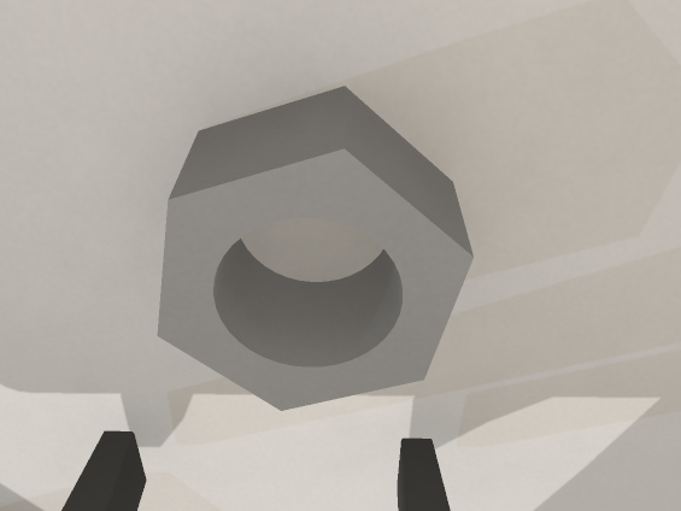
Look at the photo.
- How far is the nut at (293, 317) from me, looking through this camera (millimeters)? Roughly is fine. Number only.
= 87
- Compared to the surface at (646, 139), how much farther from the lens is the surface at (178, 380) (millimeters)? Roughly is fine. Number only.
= 24
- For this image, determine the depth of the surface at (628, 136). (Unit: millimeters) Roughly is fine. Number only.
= 81
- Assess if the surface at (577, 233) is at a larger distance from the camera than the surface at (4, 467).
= no
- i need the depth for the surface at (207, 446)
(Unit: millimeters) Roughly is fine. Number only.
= 114
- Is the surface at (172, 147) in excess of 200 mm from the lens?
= no
